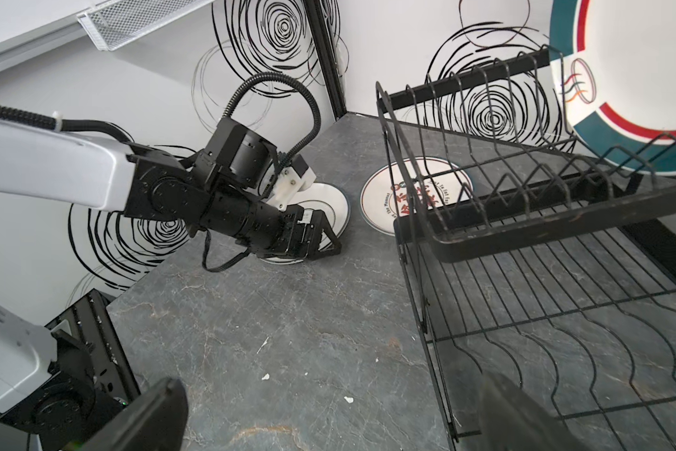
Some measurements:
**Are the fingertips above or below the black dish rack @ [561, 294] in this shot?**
below

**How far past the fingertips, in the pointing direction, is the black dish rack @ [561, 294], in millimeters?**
roughly 225 mm

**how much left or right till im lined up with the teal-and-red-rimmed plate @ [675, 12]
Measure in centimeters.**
right: 24.4 cm

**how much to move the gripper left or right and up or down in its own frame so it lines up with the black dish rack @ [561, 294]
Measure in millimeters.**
right: 272 mm, then down: 163 mm

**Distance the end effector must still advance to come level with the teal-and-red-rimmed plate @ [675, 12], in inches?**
roughly 7.6 in

